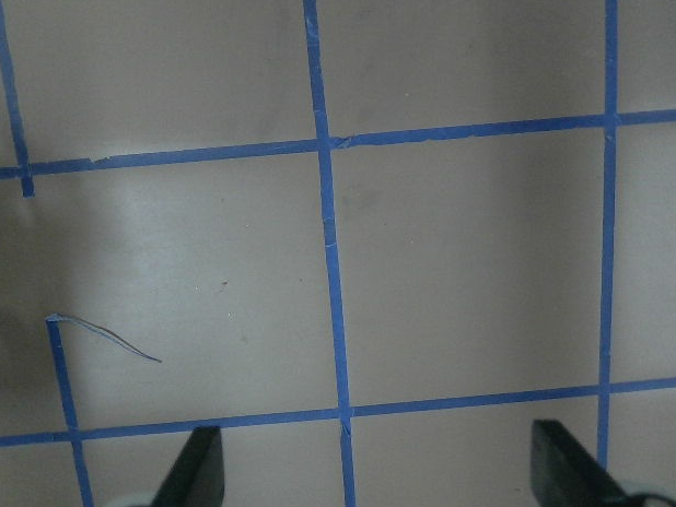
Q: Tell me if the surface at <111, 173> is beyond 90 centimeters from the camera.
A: no
